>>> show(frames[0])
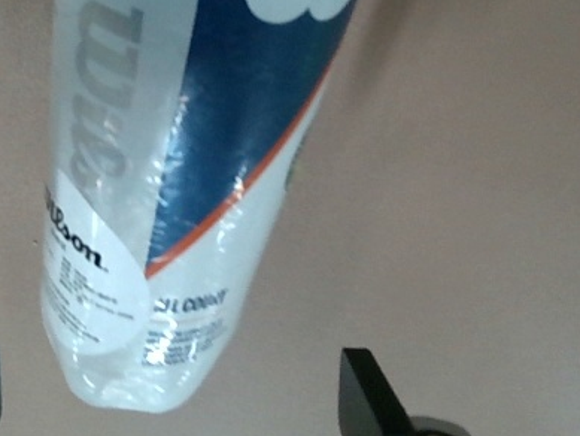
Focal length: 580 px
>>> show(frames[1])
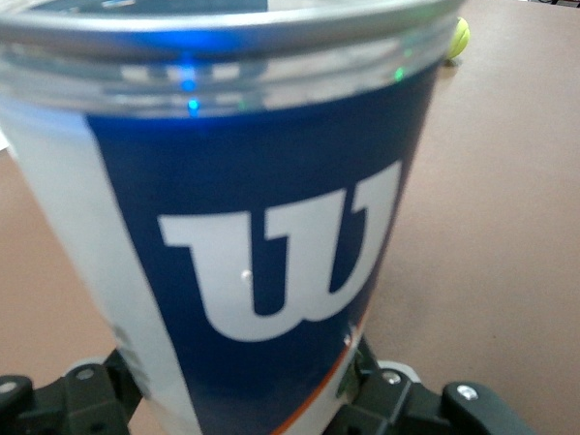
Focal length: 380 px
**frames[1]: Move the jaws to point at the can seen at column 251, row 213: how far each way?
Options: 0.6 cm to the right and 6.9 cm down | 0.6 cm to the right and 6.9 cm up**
0.6 cm to the right and 6.9 cm up

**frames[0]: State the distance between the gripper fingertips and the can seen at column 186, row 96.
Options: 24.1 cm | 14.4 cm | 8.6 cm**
8.6 cm

